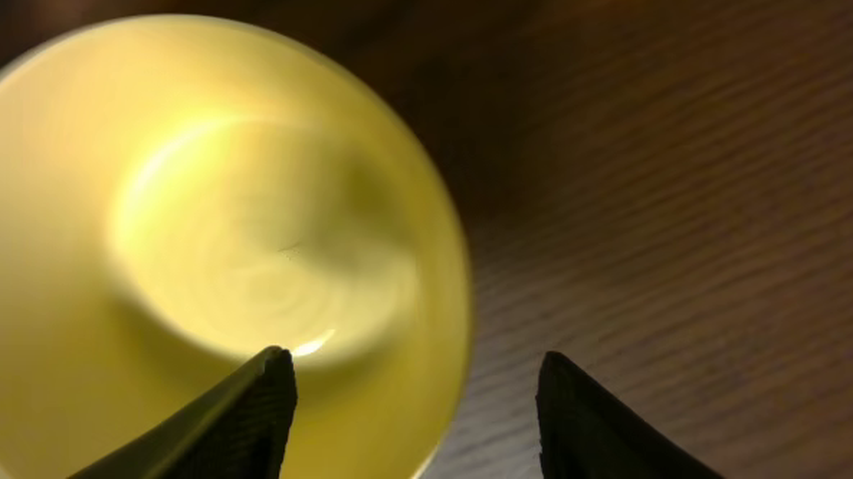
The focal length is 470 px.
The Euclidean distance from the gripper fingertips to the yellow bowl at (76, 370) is 3.5 inches.
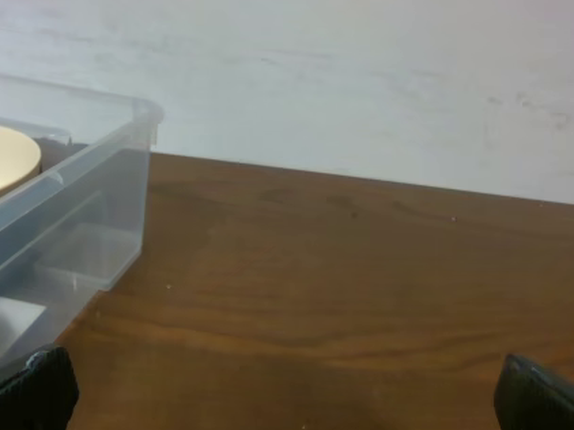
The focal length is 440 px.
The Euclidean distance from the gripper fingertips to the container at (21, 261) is 8.1 inches.
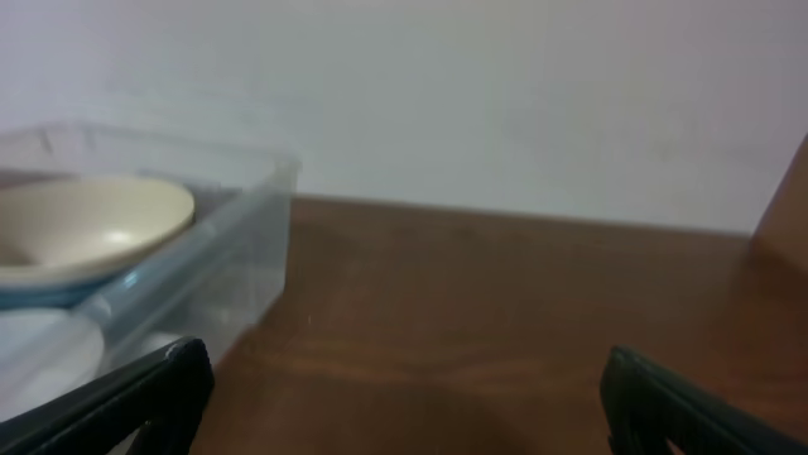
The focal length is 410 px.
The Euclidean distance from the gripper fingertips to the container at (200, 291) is 8.7 inches.
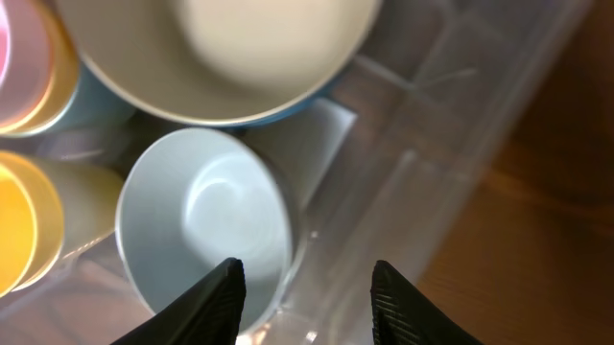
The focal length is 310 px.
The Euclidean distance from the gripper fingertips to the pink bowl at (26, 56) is 6.1 inches.
